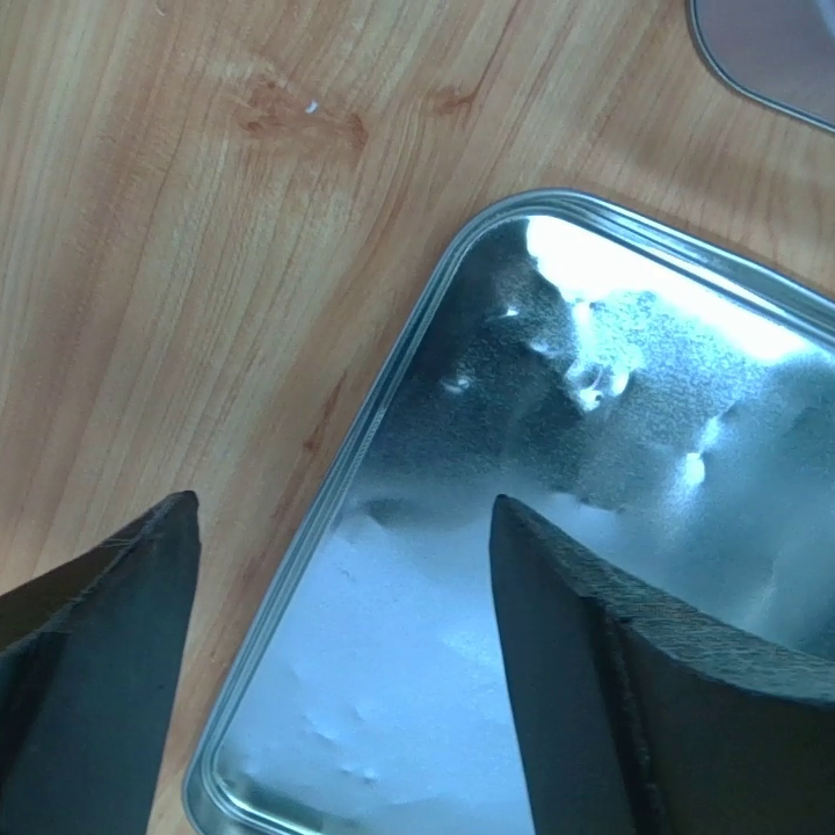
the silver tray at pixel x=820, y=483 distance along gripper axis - 0.012 meters.
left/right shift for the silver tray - Right by 0.101 meters.
